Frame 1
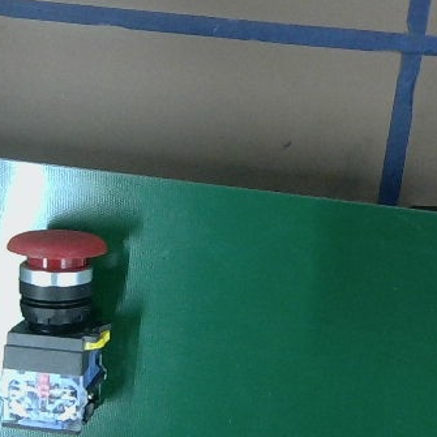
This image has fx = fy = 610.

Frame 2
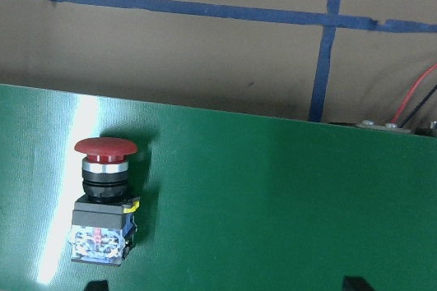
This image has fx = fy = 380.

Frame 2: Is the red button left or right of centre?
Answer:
Left
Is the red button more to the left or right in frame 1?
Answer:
Left
